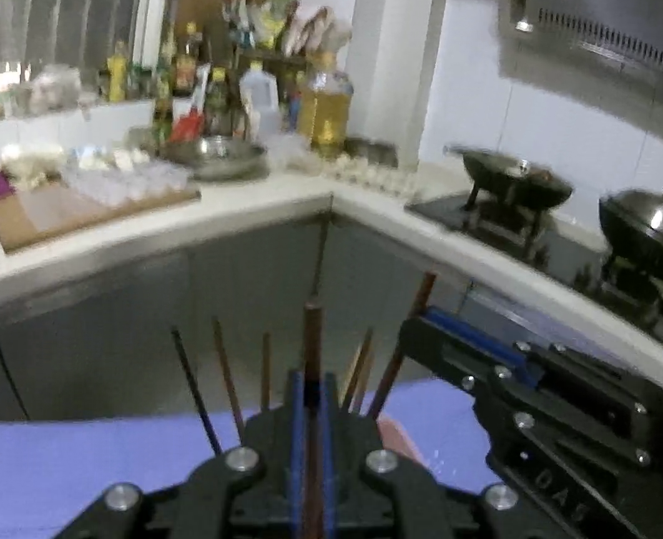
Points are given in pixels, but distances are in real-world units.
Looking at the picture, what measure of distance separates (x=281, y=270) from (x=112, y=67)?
751mm

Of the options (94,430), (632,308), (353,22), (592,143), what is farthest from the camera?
(353,22)

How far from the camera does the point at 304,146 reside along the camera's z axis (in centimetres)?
94.9

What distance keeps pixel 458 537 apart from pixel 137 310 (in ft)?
2.130

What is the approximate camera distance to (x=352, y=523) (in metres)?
0.065

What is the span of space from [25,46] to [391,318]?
1.303 meters

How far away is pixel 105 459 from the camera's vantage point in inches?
12.54

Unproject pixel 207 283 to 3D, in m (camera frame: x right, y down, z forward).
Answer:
(-0.237, 0.026, 0.714)

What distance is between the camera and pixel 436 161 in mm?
1252

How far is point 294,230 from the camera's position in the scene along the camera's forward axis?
85.5 centimetres

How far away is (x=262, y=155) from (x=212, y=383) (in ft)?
1.831

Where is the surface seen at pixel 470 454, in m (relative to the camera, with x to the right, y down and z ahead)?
(0.181, 0.231, 0.429)

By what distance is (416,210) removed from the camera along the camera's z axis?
2.790 feet

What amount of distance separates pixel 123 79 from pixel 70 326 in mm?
751

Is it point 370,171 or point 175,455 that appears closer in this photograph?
point 175,455

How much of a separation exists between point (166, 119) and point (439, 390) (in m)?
0.969

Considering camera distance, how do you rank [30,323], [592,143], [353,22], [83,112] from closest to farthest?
[30,323] < [83,112] < [592,143] < [353,22]

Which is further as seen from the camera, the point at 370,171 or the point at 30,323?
the point at 370,171

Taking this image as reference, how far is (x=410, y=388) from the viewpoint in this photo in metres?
0.525

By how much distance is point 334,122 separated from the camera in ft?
3.452

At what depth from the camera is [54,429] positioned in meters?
0.328

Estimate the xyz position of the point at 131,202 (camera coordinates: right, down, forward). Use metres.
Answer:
(-0.348, -0.124, 0.607)

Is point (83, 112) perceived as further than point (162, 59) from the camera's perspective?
No
